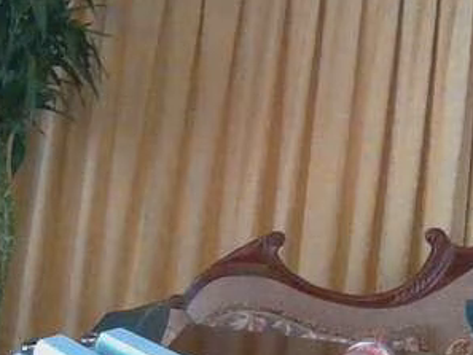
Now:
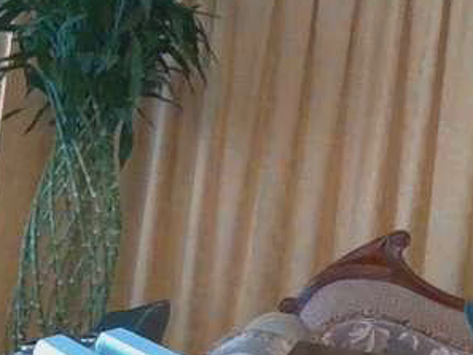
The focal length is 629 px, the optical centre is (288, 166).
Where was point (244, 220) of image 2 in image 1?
[133, 224]
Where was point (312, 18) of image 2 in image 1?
[198, 35]
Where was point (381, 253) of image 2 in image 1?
[259, 252]
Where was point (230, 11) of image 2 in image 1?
[119, 26]
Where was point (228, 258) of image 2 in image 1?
[117, 260]
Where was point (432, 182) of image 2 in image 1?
[306, 187]
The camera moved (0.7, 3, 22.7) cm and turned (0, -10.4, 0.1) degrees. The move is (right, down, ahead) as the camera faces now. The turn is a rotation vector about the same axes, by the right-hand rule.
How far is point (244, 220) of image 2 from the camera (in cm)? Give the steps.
Match in image 1: (133, 224)
Lens distortion: small
With the camera's turn undone = (133, 224) rotated by (0, 10.4, -0.1) degrees = (250, 223)
Shift in x = 250 - 244 = 6 px, too small to triangulate
Depth ~ 261.6 cm
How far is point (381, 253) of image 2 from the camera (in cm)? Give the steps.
Match in image 1: (259, 252)
Lens distortion: small
With the camera's turn undone = (259, 252) rotated by (0, 10.4, -0.1) degrees = (374, 253)
Shift in x = 374 - 381 = -7 px, too small to triangulate
Depth ~ 193.8 cm
